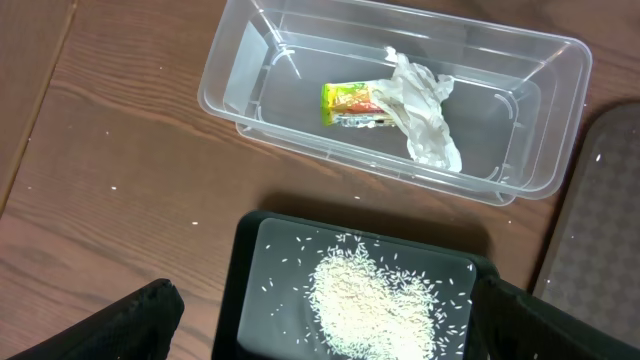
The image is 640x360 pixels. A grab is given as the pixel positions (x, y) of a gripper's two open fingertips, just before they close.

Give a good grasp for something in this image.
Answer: [[451, 265], [457, 240]]

